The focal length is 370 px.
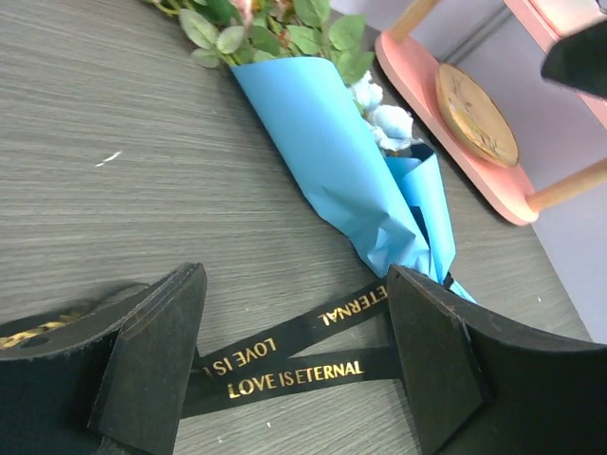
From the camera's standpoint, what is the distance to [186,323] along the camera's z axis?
12.3 centimetres

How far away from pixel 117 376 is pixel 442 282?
296mm

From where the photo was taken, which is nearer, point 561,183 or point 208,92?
point 208,92

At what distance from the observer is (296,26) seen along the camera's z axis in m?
0.39

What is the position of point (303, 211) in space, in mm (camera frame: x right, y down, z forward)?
(-1, -17, 349)

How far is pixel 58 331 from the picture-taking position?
8.3cm

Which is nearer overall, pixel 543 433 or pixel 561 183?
pixel 543 433

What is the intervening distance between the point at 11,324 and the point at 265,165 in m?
0.22

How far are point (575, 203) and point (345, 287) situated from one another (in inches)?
20.91

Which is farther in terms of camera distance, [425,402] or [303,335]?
[303,335]

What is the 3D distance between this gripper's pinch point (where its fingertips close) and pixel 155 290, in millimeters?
56

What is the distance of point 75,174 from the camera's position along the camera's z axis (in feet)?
0.80

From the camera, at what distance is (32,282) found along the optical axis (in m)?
0.20

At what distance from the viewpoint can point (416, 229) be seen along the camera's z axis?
0.30 meters

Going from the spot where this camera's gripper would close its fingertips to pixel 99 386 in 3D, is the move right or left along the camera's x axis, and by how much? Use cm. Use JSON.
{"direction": "left", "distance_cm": 3.6}

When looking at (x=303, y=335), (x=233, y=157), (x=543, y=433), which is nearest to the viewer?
(x=543, y=433)

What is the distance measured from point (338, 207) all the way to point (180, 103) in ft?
0.54

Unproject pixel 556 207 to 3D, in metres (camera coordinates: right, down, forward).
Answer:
(0.448, -0.040, 0.655)

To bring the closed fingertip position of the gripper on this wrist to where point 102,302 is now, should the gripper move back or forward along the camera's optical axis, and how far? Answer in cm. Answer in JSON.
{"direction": "forward", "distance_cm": 7.1}

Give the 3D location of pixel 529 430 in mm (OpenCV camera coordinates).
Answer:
(38, 34, 62)

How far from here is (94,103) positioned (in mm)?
275

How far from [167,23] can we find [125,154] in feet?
0.55

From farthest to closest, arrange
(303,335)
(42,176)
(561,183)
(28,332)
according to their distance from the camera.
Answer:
1. (561,183)
2. (303,335)
3. (42,176)
4. (28,332)

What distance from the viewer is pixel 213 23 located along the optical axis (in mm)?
340

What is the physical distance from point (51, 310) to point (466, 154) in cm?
53.8

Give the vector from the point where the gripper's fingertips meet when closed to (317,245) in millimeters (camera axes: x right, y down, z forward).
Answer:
(15, -4, 192)

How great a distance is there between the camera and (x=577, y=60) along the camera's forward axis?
12.3 cm
